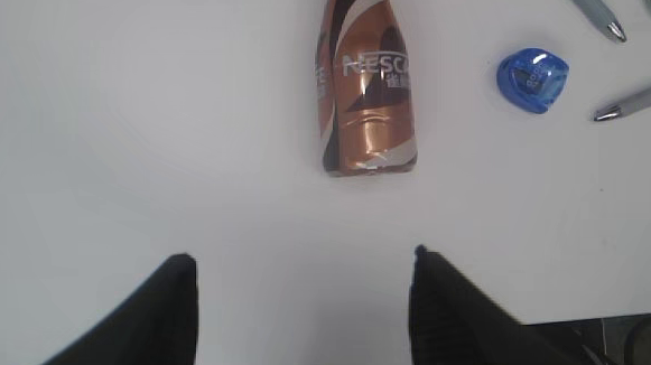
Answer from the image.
[request] Depth reading at the coffee bottle?
[reply] About 316 millimetres
[request] Tell me the horizontal and vertical moves to align the end effector with the coffee bottle.
[reply] Right: 35 millimetres, up: 7 millimetres
